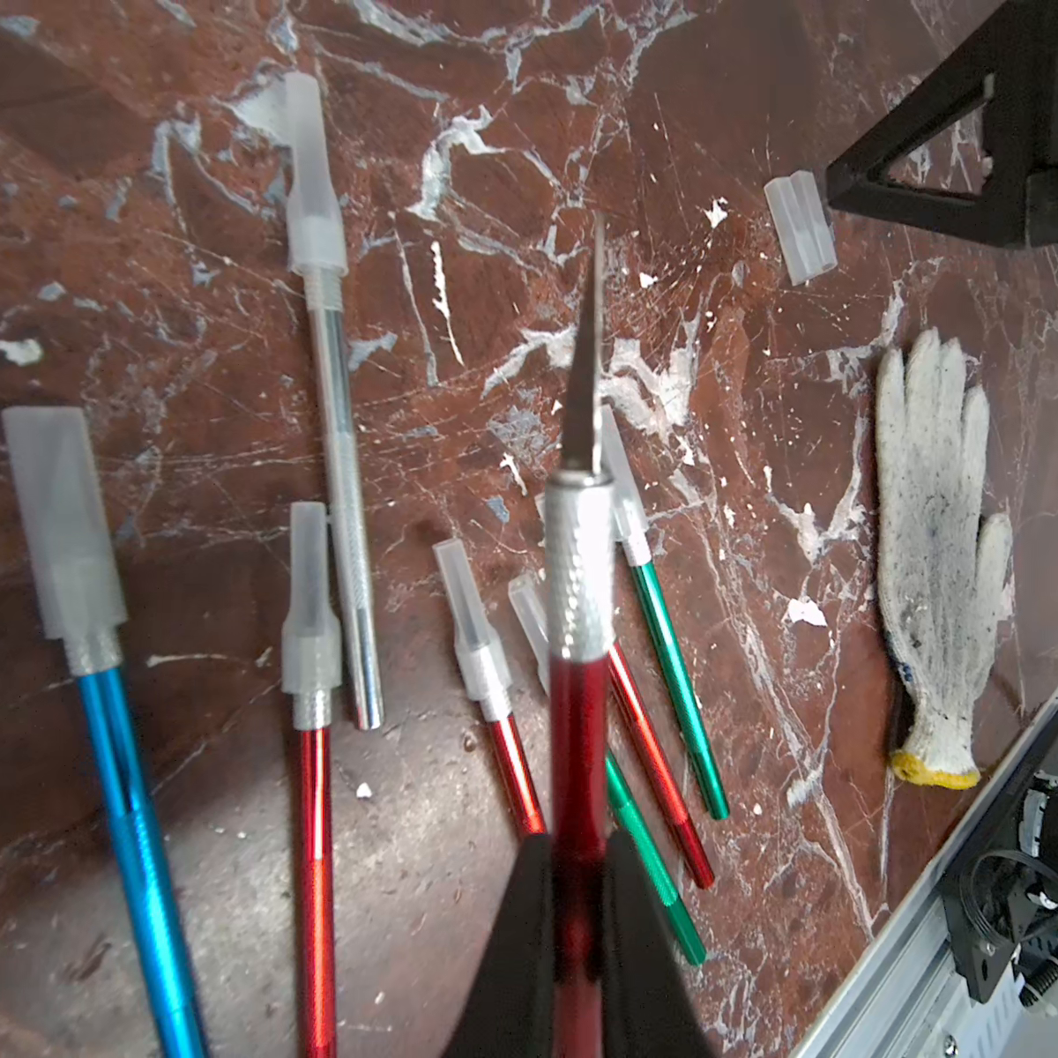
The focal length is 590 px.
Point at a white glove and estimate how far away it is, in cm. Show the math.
Pixel: (942, 575)
Opposite edges: (942, 345), (947, 786)
Apparent size = √((947 - 942)² + (786 - 345)²) = 441 px
True size ≈ 21.9 cm
Depth = focal length × true size / apparent size = 590 × 21.9 / 441 = 29.3 cm
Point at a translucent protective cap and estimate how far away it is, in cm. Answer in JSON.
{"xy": [48, 443], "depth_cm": 10.9}
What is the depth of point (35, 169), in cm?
11.8
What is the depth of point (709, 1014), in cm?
21.2
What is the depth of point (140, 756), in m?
0.12
